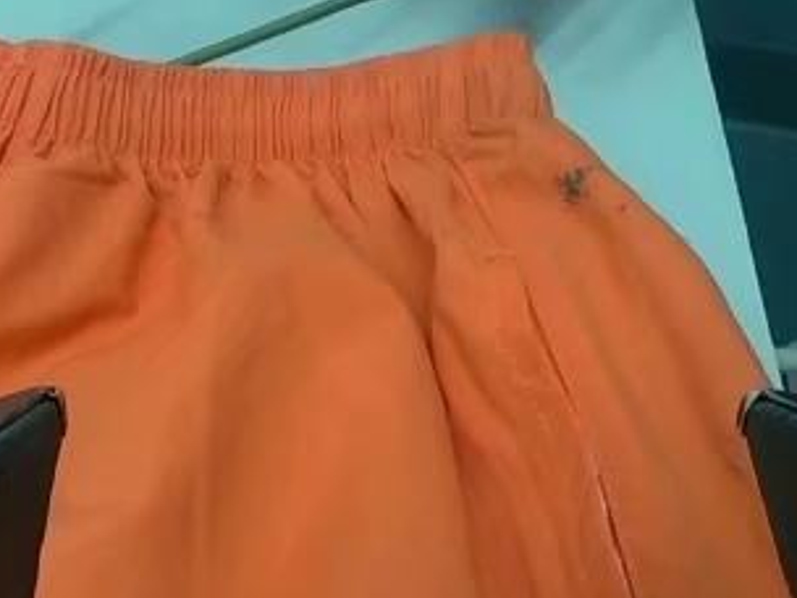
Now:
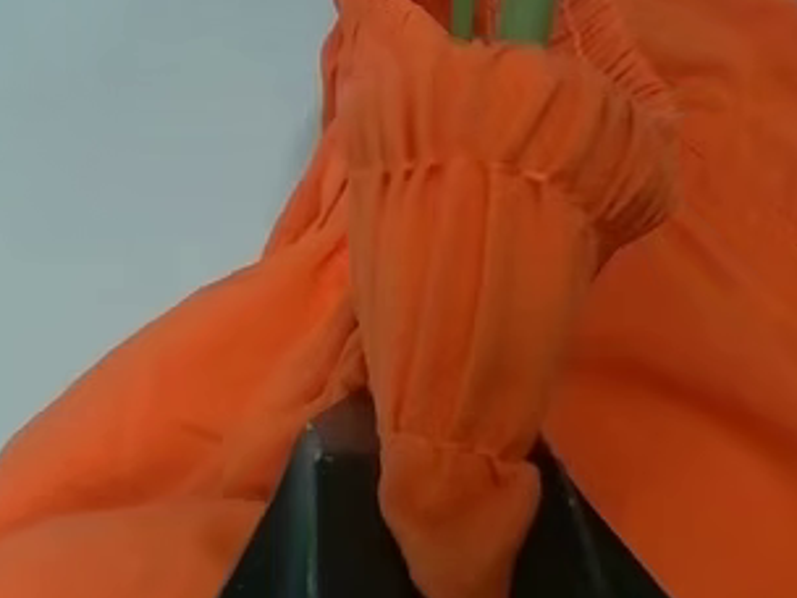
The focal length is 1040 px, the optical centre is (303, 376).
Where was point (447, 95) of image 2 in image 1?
moved
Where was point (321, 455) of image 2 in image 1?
on the gripper
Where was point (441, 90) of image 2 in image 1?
moved
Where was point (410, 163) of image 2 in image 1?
moved
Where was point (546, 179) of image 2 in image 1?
moved
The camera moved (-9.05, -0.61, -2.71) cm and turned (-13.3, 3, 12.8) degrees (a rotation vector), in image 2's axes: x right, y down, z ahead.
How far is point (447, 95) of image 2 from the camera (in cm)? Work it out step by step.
Same point in image 1: it moved, so can't triangulate
Depth ≈ 6.5 cm
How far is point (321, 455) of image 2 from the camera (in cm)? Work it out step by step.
Same point in image 1: it moves with the camera, so can't triangulate
Depth ≈ 6.9 cm
